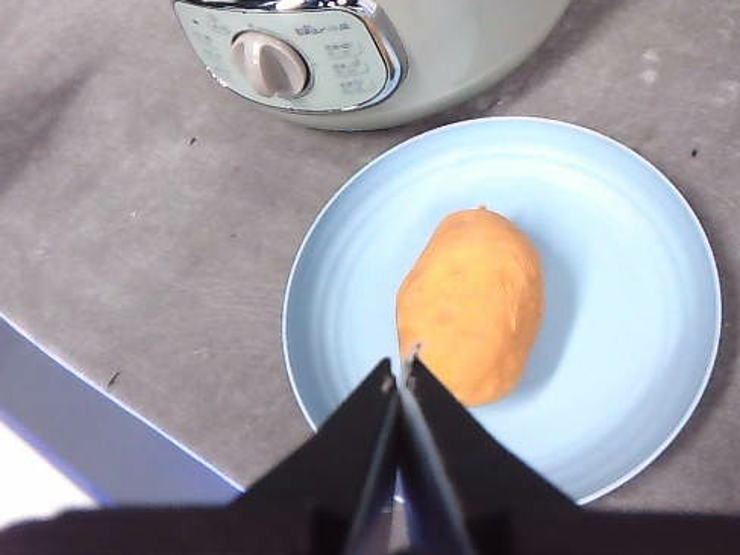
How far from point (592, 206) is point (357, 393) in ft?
0.85

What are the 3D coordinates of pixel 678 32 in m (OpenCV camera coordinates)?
(0.176, -0.140, 0.378)

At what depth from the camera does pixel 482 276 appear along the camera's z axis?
0.29 metres

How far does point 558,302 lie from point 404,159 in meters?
0.12

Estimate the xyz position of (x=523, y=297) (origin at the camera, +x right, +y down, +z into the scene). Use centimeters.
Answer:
(6.6, 0.9, 28.9)

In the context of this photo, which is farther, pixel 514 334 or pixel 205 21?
pixel 205 21

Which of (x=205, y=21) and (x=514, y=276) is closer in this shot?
(x=514, y=276)

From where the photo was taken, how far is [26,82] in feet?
1.76

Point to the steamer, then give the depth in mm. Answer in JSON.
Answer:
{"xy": [358, 18], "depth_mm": 309}

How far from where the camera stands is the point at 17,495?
395 millimetres

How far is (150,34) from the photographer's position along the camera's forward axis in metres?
0.52

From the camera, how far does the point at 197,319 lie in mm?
394

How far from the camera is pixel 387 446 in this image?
10.7cm

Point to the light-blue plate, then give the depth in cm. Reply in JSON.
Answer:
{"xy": [630, 260], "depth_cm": 32.4}

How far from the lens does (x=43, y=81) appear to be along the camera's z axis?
530mm

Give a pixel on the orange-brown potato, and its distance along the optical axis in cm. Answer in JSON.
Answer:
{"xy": [475, 302], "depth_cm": 28.5}

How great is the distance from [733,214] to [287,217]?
9.41 inches

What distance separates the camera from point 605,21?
39.7 centimetres

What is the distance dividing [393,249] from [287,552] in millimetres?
314

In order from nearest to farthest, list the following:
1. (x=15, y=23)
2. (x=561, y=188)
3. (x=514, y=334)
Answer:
(x=514, y=334) → (x=561, y=188) → (x=15, y=23)
